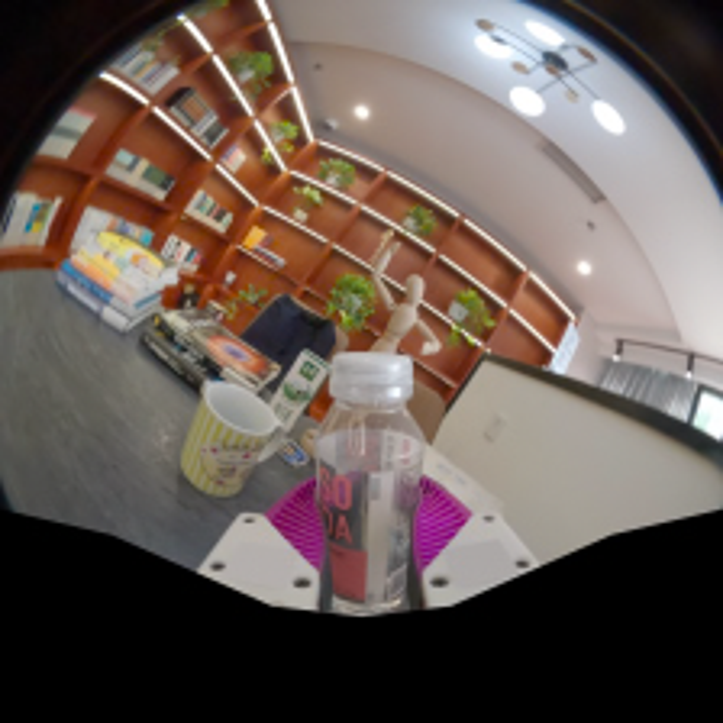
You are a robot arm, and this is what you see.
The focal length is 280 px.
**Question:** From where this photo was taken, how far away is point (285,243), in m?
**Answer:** around 2.426 metres

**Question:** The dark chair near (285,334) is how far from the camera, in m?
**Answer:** around 1.024 metres

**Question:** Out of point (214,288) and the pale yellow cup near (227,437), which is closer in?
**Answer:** the pale yellow cup near (227,437)

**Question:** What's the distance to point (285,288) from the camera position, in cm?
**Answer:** around 249.9 centimetres

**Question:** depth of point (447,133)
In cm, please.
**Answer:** around 147.2 centimetres

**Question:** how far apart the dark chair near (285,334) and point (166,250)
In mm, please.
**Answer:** around 1470 millimetres

